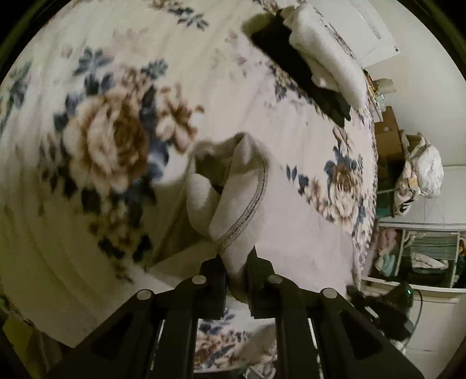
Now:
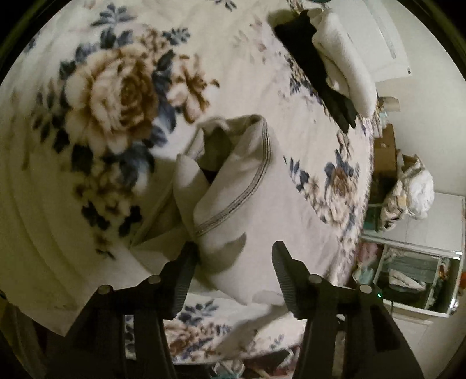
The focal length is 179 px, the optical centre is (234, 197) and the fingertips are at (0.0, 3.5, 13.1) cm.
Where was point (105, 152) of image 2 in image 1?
[110, 192]
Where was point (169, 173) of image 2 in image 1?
[170, 202]
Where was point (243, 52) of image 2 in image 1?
[222, 70]
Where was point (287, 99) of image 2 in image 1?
[275, 108]
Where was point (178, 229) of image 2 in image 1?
[189, 248]
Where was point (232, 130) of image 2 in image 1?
[221, 154]
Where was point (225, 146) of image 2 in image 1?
[218, 170]
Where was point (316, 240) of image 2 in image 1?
[329, 239]
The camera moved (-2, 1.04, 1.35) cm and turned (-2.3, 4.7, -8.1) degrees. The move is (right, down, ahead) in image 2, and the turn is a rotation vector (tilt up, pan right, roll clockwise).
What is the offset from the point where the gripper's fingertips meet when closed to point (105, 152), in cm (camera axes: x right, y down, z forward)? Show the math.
Same point in image 1: (110, 192)
Lens distortion: too large to triangulate
Depth ≈ 12.0 cm
Right of the camera ≈ -11.0 cm
Down from the camera ≈ -3.8 cm
From the fingertips = (right, down, depth) − fingertips = (-11.0, -3.8, 12.0) − (0.0, 3.5, 13.1) = (-11.0, -7.3, -1.1) cm
If I closed now, would that point be between the fingertips? no
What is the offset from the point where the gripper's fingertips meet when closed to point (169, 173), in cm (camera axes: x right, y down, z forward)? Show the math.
Same point in image 1: (170, 202)
Lens distortion: small
Corrected for the turn = (170, 202) rotated by (2.3, -4.7, 8.1) degrees = (153, 184)
Disparity in x = 153 − 169 = -16 px
Pixels from centre = 153 − 234 = -81 px
Depth = (focal length × move right − pixels from centre × move ahead) ÷ disparity = (179 × (-2) − (-81) × 1.35) ÷ (-16) = (-358 − (-109.35)) ÷ (-16) = -248.65 ÷ (-16) = 15.5 cm
Right of the camera ≈ -5.9 cm
Down from the camera ≈ -2.3 cm
From the fingertips = (right, down, depth) − fingertips = (-5.9, -2.3, 15.5) − (0.0, 3.5, 13.1) = (-5.9, -5.8, 2.4) cm
If I closed now, would that point be between the fingertips? no
